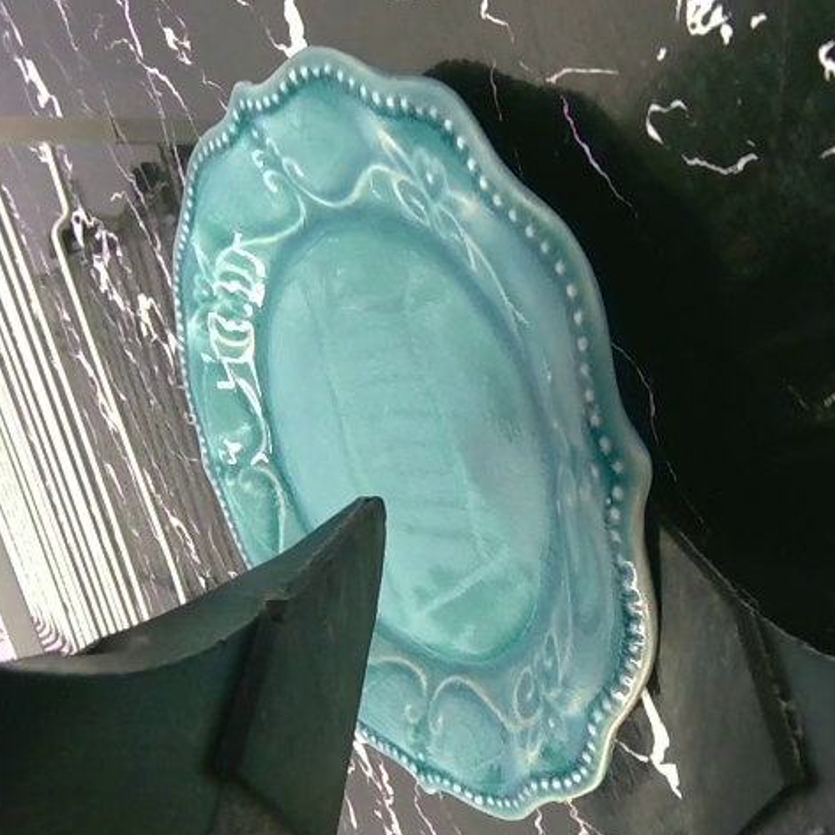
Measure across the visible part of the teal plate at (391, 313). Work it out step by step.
Actual span ≈ 18.3 cm
Edge pixels: (303, 51), (532, 808)
Span in the image = sqrt((532 - 303)^2 + (808 - 51)^2) = 791 px
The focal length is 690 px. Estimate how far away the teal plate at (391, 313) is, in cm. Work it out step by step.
Distance = focal length * actual span / span in the image = 690 * 18.3 / 791 = 16.0 cm
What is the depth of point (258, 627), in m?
0.08
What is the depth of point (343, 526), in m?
0.12
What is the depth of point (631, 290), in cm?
13.9
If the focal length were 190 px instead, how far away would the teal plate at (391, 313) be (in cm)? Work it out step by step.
Distance = focal length * actual span / span in the image = 190 * 18.3 / 791 = 4.4 cm
